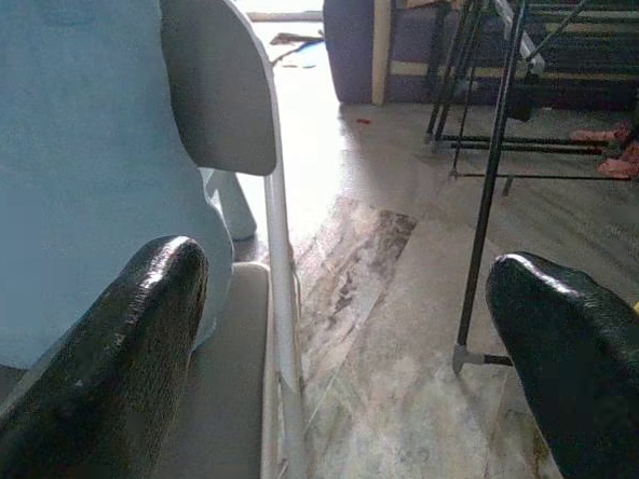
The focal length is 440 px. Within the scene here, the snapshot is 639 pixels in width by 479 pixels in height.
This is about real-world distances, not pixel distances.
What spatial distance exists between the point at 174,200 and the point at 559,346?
317 mm

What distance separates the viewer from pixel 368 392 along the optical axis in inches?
32.26

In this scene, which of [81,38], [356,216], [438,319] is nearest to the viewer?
[81,38]

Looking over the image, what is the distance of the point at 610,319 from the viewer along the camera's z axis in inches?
2.63

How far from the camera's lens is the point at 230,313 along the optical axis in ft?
1.574

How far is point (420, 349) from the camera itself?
88.4cm

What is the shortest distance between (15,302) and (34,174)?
116 millimetres

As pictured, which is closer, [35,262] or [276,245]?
[35,262]

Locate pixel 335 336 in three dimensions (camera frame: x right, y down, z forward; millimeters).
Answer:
(32, 200, 911)

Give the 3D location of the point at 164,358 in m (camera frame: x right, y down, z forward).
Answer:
(-0.026, 0.020, 0.075)

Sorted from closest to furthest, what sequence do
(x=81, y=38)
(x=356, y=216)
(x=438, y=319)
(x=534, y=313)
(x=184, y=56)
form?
1. (x=534, y=313)
2. (x=81, y=38)
3. (x=184, y=56)
4. (x=438, y=319)
5. (x=356, y=216)

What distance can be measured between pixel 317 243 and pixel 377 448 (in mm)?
512

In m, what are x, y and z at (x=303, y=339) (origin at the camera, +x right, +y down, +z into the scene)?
(-0.033, 0.206, 0.906)

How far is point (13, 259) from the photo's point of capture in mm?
337

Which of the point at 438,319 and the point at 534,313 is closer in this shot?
the point at 534,313

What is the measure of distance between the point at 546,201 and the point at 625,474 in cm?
128.2

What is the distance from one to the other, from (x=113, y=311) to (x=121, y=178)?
0.285m

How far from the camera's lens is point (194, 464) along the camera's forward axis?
0.365 metres

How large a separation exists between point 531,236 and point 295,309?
85.6 cm

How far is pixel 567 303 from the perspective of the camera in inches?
2.90

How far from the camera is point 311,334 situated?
91.4 cm

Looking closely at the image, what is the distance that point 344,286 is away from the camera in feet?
3.301

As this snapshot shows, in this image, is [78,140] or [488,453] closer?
[78,140]
